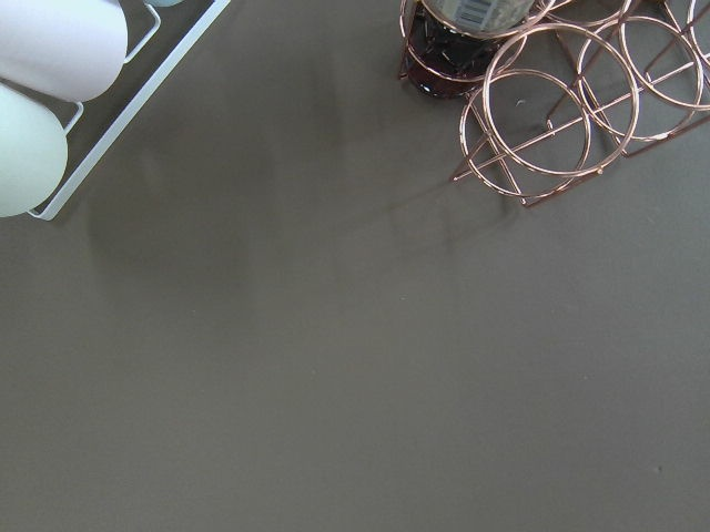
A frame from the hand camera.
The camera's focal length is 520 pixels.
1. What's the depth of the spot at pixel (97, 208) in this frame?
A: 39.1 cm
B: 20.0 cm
A
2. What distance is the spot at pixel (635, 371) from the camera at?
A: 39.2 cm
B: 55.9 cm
A
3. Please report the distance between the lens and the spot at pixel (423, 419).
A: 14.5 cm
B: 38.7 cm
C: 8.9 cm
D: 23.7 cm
B
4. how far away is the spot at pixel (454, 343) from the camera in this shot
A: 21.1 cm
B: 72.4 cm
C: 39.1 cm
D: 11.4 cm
C
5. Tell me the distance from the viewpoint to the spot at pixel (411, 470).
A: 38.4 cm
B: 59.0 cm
A
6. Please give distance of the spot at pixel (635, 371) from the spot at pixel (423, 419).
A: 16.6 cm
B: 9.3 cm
A
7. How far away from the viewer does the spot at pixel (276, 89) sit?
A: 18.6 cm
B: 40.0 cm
B
